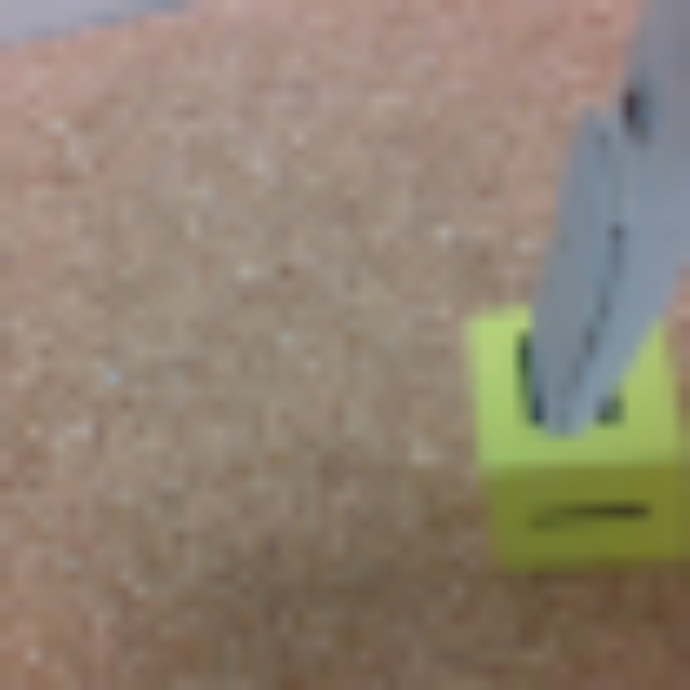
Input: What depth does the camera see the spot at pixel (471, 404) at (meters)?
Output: 0.282
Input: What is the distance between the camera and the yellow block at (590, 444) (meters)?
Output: 0.231
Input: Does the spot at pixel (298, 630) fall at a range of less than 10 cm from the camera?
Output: no
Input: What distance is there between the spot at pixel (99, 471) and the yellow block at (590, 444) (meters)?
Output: 0.104
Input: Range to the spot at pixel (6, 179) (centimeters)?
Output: 34.0
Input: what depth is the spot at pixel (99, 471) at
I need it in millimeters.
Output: 283
